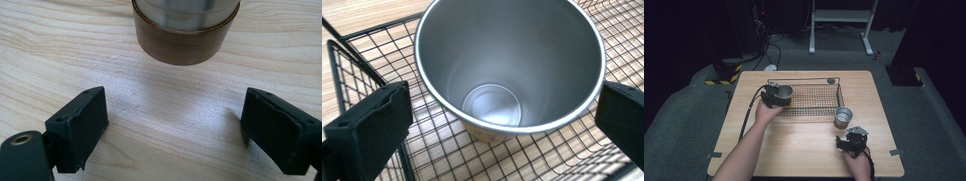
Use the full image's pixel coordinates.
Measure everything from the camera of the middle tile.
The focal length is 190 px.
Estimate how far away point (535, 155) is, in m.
0.170
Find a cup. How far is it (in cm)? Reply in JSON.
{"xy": [509, 50], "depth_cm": 14.1}
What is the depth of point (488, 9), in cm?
11.7
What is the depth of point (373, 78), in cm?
16.9
